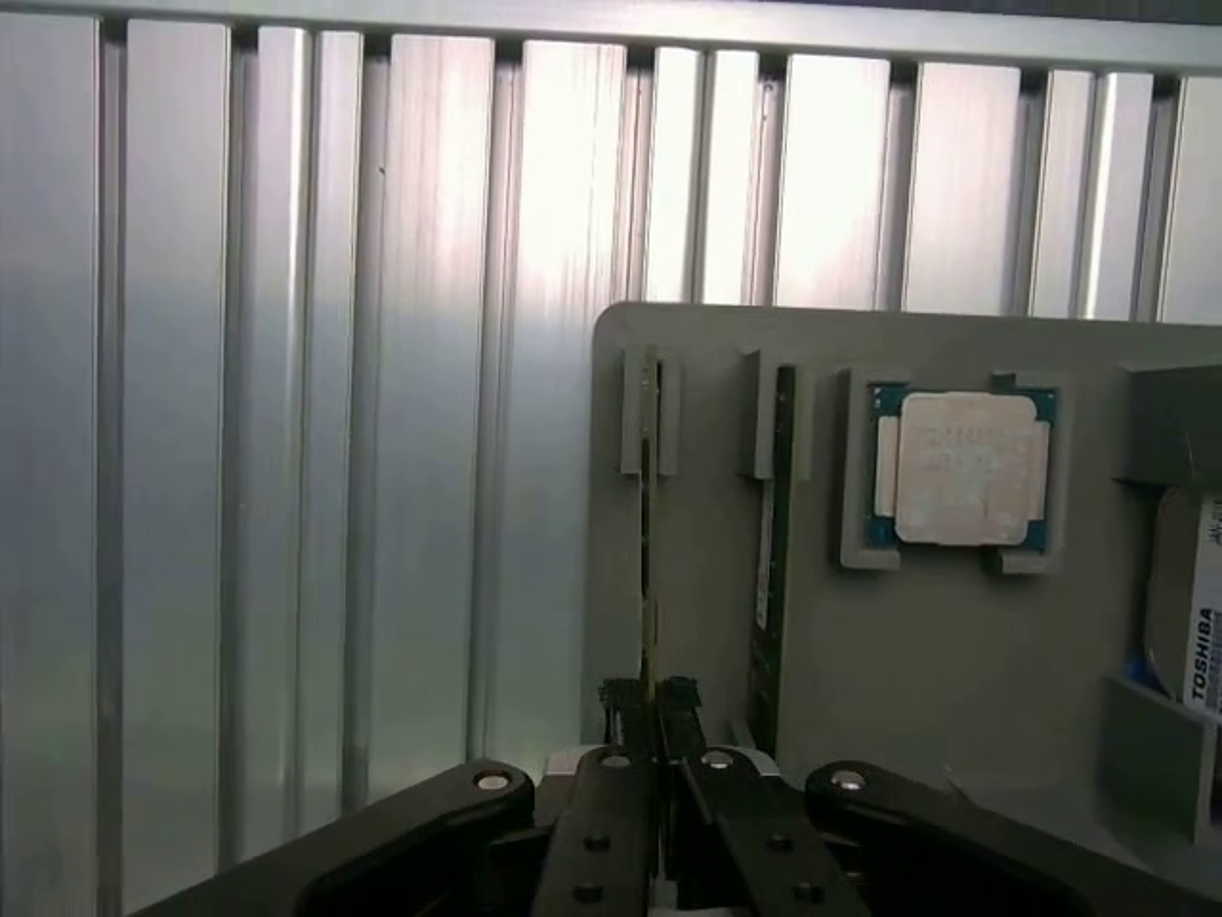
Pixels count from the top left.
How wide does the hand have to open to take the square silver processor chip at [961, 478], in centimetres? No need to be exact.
5

